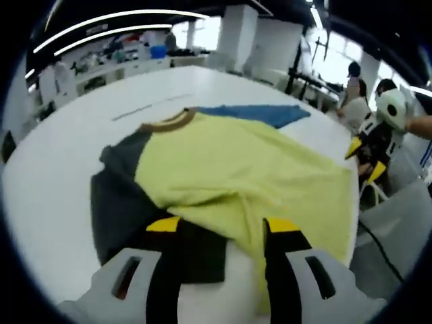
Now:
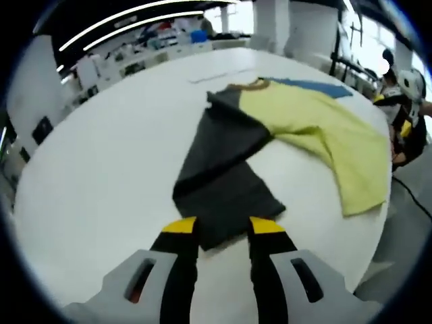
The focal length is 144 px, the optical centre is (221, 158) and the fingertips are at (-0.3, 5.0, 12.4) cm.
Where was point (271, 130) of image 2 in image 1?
[159, 205]
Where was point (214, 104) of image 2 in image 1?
[106, 165]
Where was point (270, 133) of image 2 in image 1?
[159, 209]
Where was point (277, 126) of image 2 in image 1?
[168, 199]
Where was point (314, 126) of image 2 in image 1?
[229, 194]
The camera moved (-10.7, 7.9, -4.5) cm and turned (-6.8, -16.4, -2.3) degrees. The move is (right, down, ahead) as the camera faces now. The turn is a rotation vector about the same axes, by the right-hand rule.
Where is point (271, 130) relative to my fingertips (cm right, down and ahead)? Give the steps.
Match in image 1: (159, 205)
Lens distortion: too large to triangulate
Estimated depth ≈ 21.2 cm
Right of the camera ≈ 7.7 cm
Down from the camera ≈ -4.4 cm
From the fingertips = (right, down, depth) - fingertips = (7.7, -4.4, 21.2) - (-0.3, 5.0, 12.4) = (8.0, -9.4, 8.8) cm
If I closed now, would that point be between the fingertips? no
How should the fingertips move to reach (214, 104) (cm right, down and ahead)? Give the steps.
Match in image 1: (106, 165)
Lens distortion: too large to triangulate
Estimated depth ≈ 26.4 cm
Right of the camera ≈ -1.4 cm
Down from the camera ≈ -10.6 cm
From the fingertips = (right, down, depth) - fingertips = (-1.4, -10.6, 26.4) - (-0.3, 5.0, 12.4) = (-1.1, -15.6, 14.0) cm
If I closed now, would that point be between the fingertips? no
